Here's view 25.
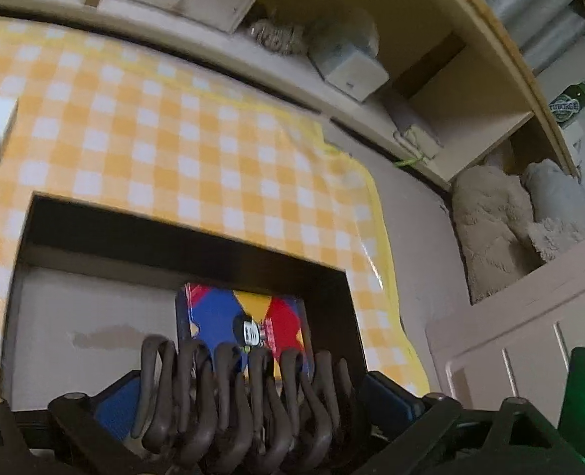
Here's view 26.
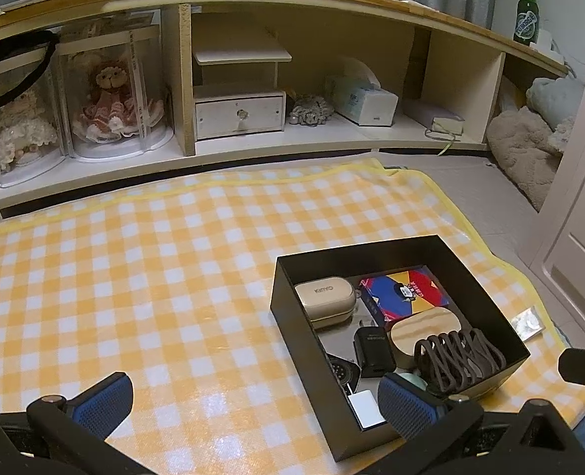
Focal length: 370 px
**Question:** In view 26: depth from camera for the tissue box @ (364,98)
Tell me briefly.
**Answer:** It's roughly 735 millimetres from the lens.

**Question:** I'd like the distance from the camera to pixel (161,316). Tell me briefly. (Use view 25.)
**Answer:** Estimated at 217 millimetres.

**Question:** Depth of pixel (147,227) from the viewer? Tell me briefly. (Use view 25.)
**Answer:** Depth: 177 millimetres.

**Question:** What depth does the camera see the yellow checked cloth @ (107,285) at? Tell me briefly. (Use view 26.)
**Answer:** Approximately 357 millimetres.

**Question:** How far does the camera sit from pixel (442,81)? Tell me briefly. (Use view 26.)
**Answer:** 891 millimetres or so.

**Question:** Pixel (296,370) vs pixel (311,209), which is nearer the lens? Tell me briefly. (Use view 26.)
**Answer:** It looks like pixel (296,370) is nearer.

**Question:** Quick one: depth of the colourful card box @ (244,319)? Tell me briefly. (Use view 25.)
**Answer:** It's about 236 millimetres away.

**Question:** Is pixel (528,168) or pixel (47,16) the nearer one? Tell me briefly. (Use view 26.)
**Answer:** Pixel (47,16) is in front.

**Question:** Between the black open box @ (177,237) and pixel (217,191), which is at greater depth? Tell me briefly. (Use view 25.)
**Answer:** The more distant is pixel (217,191).

